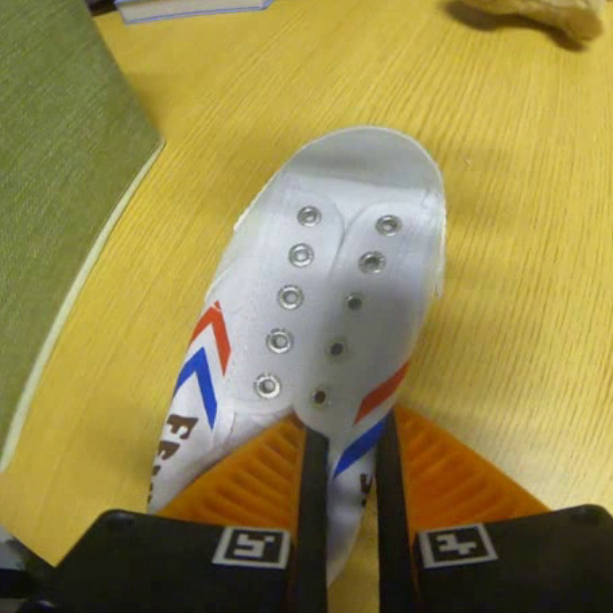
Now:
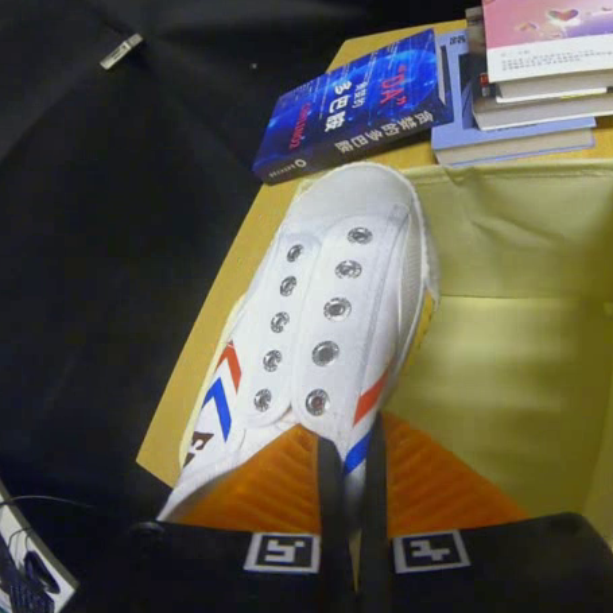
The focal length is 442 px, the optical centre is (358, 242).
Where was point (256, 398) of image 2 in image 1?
moved
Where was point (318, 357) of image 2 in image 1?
moved
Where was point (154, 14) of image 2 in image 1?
out of view
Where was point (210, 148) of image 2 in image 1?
hidden
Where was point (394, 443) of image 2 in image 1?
on the gripper
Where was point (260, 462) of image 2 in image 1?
on the gripper
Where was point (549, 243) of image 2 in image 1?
hidden
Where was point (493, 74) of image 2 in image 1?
out of view
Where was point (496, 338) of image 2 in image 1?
hidden
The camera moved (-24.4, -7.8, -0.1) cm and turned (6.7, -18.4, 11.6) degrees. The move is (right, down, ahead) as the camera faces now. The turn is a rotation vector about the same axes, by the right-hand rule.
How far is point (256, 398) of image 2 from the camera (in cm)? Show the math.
Match in image 1: it moved, so can't triangulate
Estimated depth ≈ 13.7 cm
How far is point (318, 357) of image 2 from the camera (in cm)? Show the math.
Match in image 1: it moved, so can't triangulate
Estimated depth ≈ 13.7 cm
